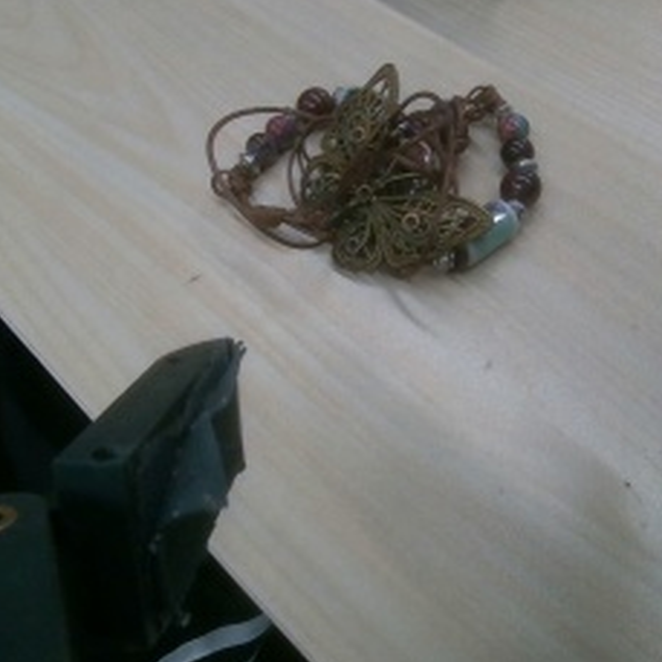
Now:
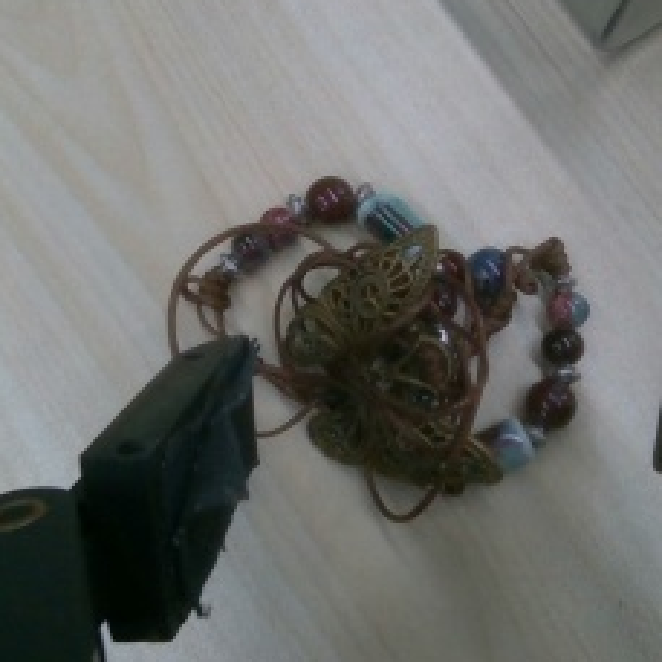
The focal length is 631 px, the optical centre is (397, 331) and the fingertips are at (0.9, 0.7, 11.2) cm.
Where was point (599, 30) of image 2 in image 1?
out of view
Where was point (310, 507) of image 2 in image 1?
[345, 316]
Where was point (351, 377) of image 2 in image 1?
[355, 194]
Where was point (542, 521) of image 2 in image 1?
[549, 284]
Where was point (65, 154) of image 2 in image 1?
[109, 132]
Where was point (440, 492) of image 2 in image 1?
[450, 272]
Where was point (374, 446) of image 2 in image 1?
[387, 241]
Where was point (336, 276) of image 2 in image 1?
[329, 132]
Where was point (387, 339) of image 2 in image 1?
[376, 155]
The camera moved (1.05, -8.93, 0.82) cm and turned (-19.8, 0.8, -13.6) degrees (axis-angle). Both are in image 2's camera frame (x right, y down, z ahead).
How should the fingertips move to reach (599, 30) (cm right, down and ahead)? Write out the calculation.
Match in image 1: out of view, so can't triangulate
Estimated depth ≈ 12.3 cm
Right of the camera = (x - centre x) × depth / focal length = (599 - 397) × 12.3 / 631 = 3.9 cm
Down from the camera = (y - centre y) × depth / focal length = (30 - 331) × 12.3 / 631 = -5.9 cm
Offset = (right, down, depth) - fingertips = (3.9, -5.9, 12.3) - (0.9, 0.7, 11.2) = (3.0, -6.6, 1.1) cm
Between the fingers? no
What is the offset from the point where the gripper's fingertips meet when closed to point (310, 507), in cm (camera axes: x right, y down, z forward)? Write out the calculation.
Match in image 1: (345, 316)
Lens distortion: small
Corrected for the turn = (345, 316) rotated by (19.8, -0.8, 13.6) degrees = (365, 74)
Disparity in y = 74 - 507 = -433 px
Pixels from centre = 74 - 331 = -257 px
Depth = (focal length × move down - pixels from centre × move ahead) / disparity = (631 × (-8.93) - (-257) × 0.82) / (-433) = (-5634.83 - (-210.74)) / (-433) = -5424.09 / (-433) = 12.5 cm
Right of the camera = (x - centre x) × depth / focal length = (310 - 397) × 12.5 / 631 = -1.7 cm
Down from the camera = (y - centre y) × depth / focal length = (507 - 331) × 12.5 / 631 = 3.5 cm
Offset = (right, down, depth) - fingertips = (-1.7, 3.5, 12.5) - (0.9, 0.7, 11.2) = (-2.6, 2.8, 1.3) cm
Between the fingers? no
